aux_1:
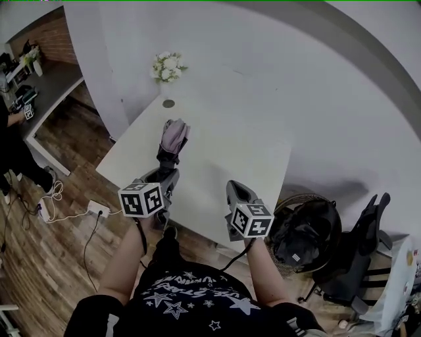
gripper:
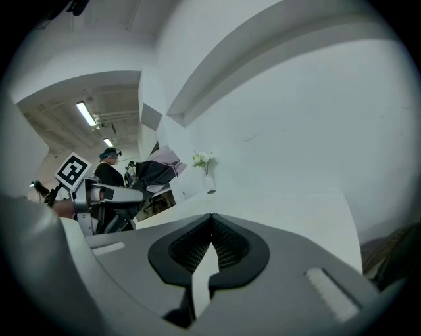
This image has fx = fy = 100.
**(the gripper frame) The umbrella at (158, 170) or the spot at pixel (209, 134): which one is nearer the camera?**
The closer one is the umbrella at (158, 170).

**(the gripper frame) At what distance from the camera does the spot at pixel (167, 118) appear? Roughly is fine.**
I'd say 80 centimeters.

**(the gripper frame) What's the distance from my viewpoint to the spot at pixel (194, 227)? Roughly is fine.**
That's 8 centimeters.

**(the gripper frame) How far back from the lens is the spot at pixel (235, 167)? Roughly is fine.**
The spot at pixel (235, 167) sits about 59 centimeters away.

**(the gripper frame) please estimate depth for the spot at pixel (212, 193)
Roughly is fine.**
The depth is 67 centimeters.

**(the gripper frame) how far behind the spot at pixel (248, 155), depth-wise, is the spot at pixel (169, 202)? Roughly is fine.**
The spot at pixel (169, 202) sits 194 centimeters further back.

